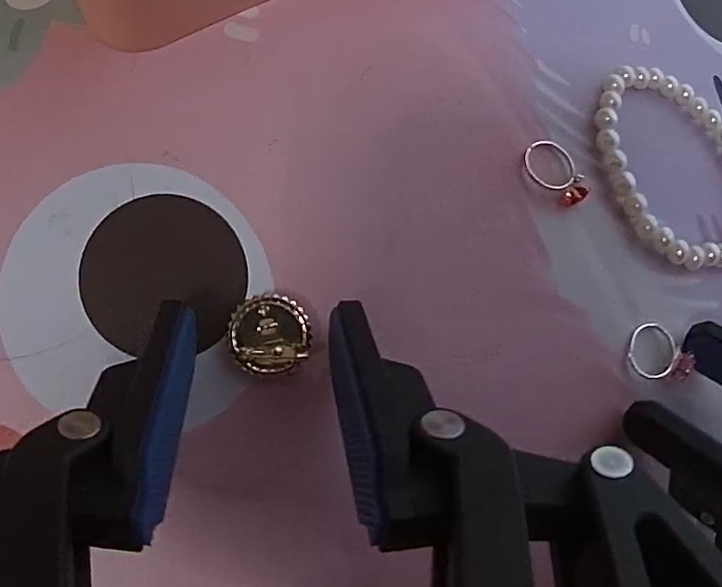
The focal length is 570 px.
How long would a straight line from the tablecloth @ [372, 153] to the spot at [58, 210] be? About 8.4 centimeters
Find the distance between the tablecloth @ [372, 153] and the camera. About 15.0 centimeters
How far away from the viewer does the spot at [213, 452] sit? About 12.8 centimeters
If I'm looking through this camera, how far away is the spot at [28, 189]? About 12.8 centimeters
Measure the straight-line distance from the spot at [328, 187] to the spot at [469, 192]. About 3.9 centimeters
Which has the larger distance to the camera, the spot at [575, 326] or the spot at [58, 210]? The spot at [575, 326]
Which is closer to where the photo was taken from, the spot at [469, 192] or the spot at [399, 527]? The spot at [399, 527]
